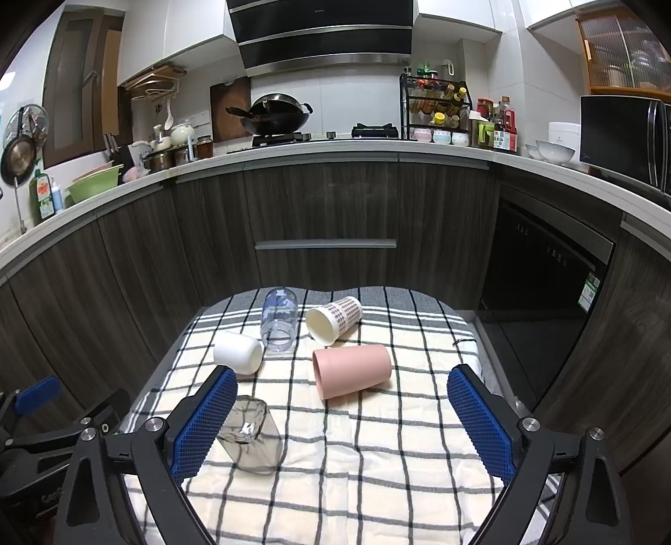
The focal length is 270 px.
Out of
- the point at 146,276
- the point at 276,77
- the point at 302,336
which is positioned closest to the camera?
the point at 302,336

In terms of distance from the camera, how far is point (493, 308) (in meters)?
0.959

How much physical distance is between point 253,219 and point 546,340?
1.128 meters

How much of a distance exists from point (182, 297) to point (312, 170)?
0.835m

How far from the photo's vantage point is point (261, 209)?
104.3 centimetres

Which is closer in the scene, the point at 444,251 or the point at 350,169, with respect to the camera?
the point at 350,169

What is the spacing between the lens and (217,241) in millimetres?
1125

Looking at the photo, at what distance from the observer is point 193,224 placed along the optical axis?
1.095 metres

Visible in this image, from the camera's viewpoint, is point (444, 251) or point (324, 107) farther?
point (324, 107)

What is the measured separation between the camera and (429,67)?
3.461 ft

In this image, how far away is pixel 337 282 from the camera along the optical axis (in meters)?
1.160

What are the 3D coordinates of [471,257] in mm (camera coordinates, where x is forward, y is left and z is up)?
(1029, -568, 70)

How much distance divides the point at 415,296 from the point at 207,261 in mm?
989

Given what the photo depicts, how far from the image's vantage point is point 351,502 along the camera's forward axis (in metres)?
0.222

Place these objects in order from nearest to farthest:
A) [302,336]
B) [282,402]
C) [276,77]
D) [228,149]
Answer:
[282,402] < [302,336] < [276,77] < [228,149]

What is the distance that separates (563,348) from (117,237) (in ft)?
4.662

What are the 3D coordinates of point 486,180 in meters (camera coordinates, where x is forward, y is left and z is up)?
(0.875, -0.573, 0.365)

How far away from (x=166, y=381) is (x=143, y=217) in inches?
30.76

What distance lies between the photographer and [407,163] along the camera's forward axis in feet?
2.949

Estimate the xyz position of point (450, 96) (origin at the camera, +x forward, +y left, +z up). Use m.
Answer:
(1.030, -0.555, 0.880)

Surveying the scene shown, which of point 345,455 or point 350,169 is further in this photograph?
point 350,169

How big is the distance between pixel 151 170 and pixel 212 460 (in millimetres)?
1661

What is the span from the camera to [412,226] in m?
1.012
